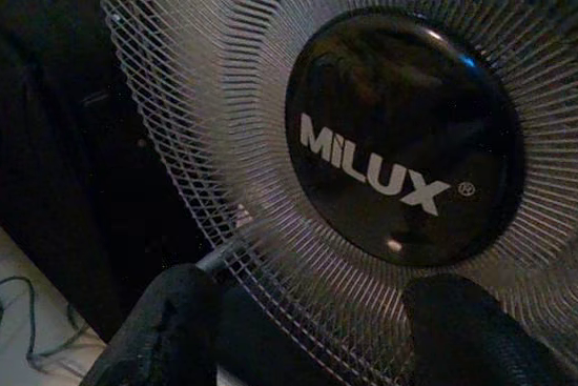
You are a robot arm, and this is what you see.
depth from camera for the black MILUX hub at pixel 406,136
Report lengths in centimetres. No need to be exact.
14 centimetres
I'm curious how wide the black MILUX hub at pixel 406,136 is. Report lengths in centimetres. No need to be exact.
9 centimetres
